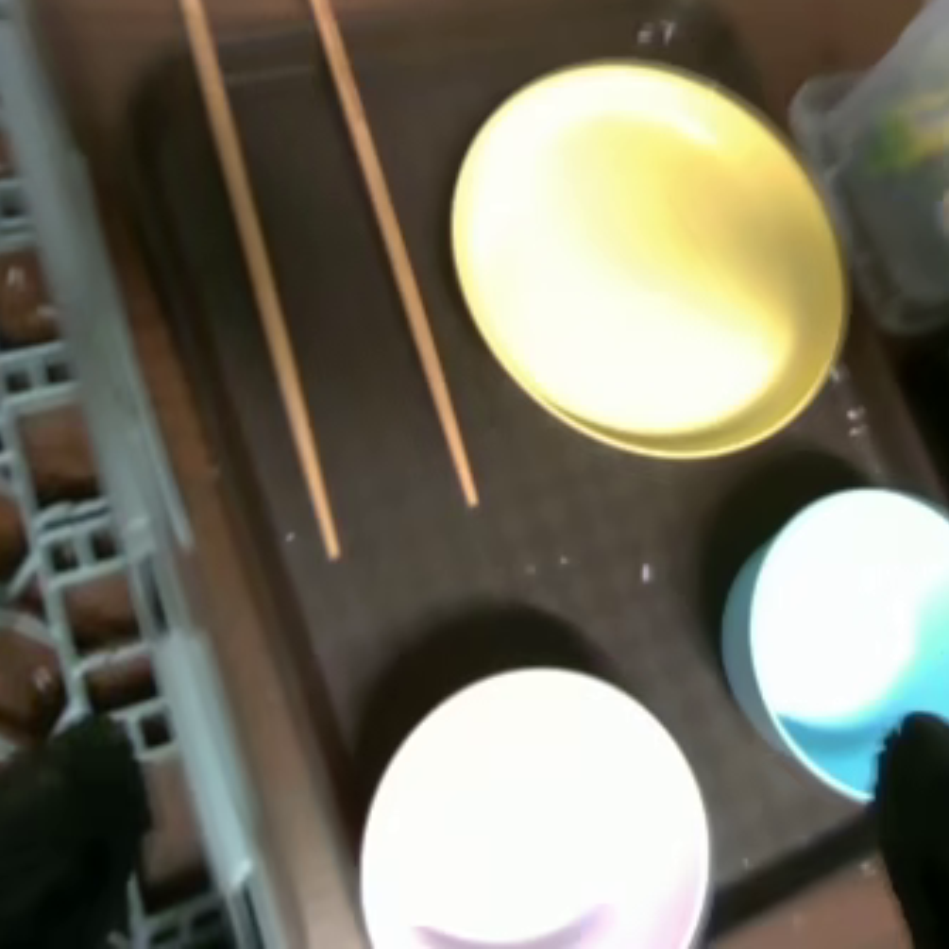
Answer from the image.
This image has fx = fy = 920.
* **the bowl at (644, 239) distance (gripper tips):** 35.5cm
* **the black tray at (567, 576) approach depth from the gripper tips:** 24.2cm
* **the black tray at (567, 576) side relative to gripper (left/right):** Right
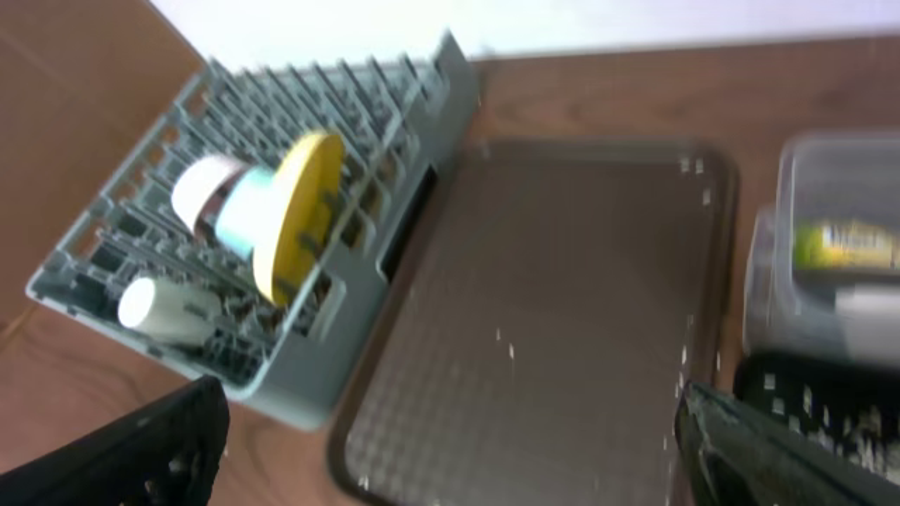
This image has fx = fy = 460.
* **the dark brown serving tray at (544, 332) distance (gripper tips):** 33.0cm
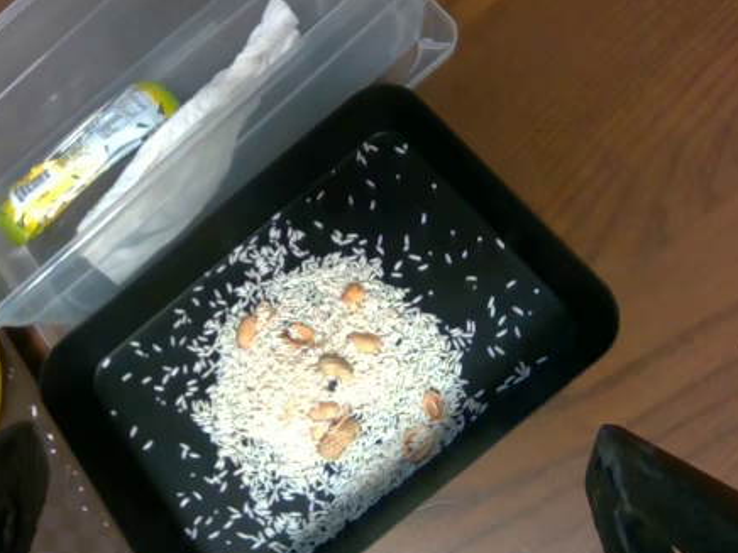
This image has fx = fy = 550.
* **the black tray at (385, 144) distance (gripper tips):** 27.4cm
